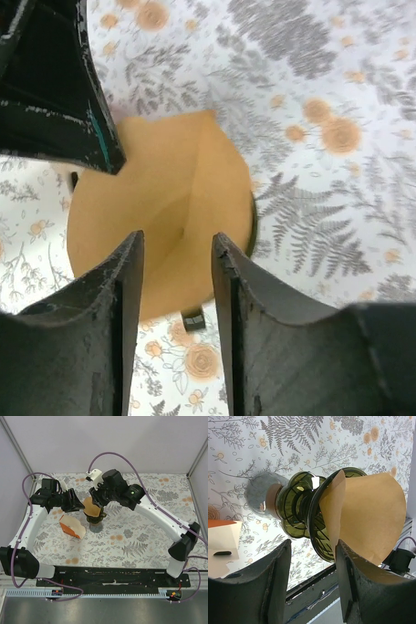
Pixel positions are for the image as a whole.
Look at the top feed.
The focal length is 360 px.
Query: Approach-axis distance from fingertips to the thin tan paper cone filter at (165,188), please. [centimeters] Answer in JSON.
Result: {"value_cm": 5.3}
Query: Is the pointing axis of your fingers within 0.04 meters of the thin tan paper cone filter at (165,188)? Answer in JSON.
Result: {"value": true}
